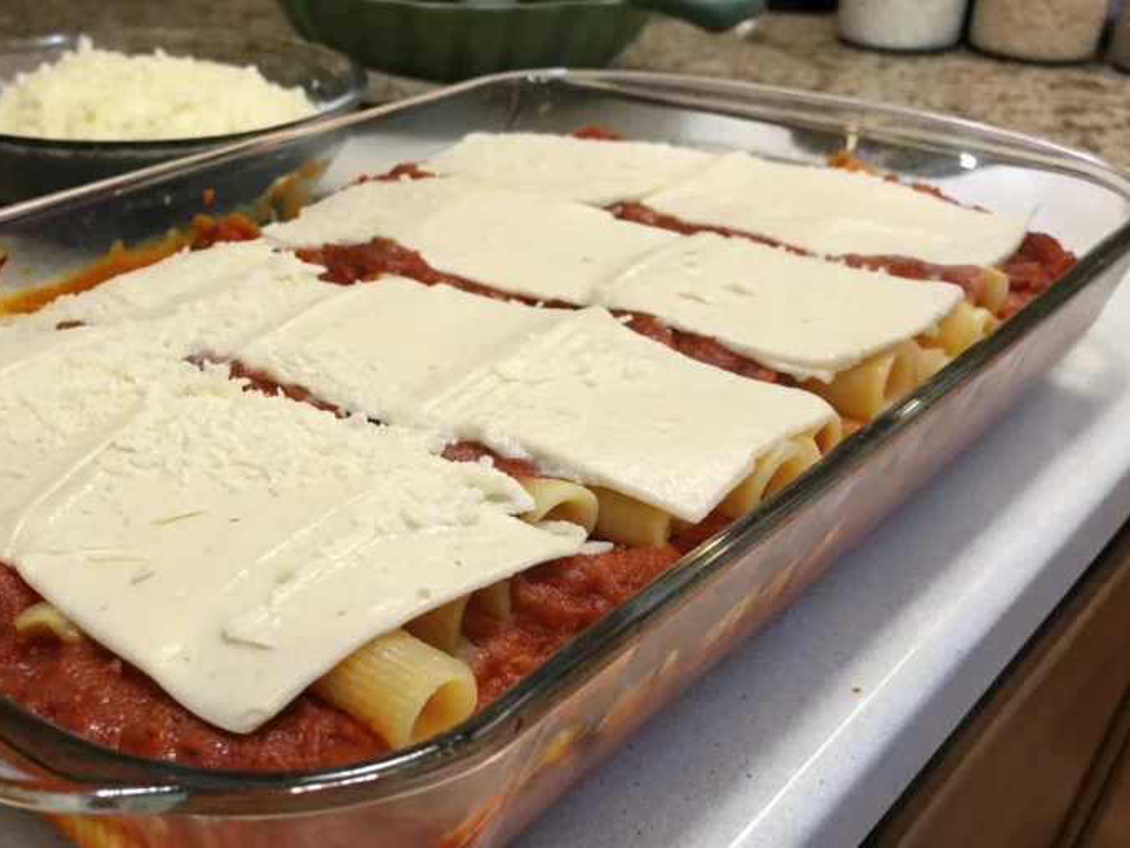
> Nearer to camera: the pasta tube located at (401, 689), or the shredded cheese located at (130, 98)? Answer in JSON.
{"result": "pasta tube"}
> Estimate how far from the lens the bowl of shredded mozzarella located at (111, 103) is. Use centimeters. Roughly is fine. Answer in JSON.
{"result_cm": 71}
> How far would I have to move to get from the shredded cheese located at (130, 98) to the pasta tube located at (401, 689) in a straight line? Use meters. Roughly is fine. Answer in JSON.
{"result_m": 0.40}
